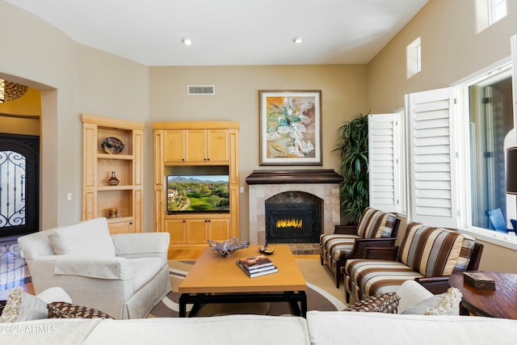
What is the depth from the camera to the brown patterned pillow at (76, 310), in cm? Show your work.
Edge pixels: (47, 317), (114, 318)
Real size parallel to the image plane ≈ 26.2 cm
Size in pixels = √((114 - 47)² + (318 - 317)²) = 67 px
Focal length ≈ 250 px
Depth = focal length × real size / size in pixels = 250 × 26.2 / 67 = 97.8 cm
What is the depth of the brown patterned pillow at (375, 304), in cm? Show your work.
Edge pixels: (343, 309), (397, 309)
Real size parallel to the image plane ≈ 22.0 cm
Size in pixels = 397 - 343 = 54 px
Depth = focal length × real size / size in pixels = 250 × 22.0 / 54 = 101.9 cm
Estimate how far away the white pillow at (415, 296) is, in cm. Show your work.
Edge pixels: (398, 313), (433, 294)
Real size parallel to the image plane ≈ 19.7 cm
Size in pixels = √((433 - 398)² + (313 - 294)²) = 40 px
Depth = focal length × real size / size in pixels = 250 × 19.7 / 40 = 123.1 cm
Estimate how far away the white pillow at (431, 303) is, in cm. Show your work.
Edge pixels: (401, 313), (459, 313)
Real size parallel to the image plane ≈ 22.2 cm
Size in pixels = 459 - 401 = 58 px
Depth = focal length × real size / size in pixels = 250 × 22.2 / 58 = 95.7 cm
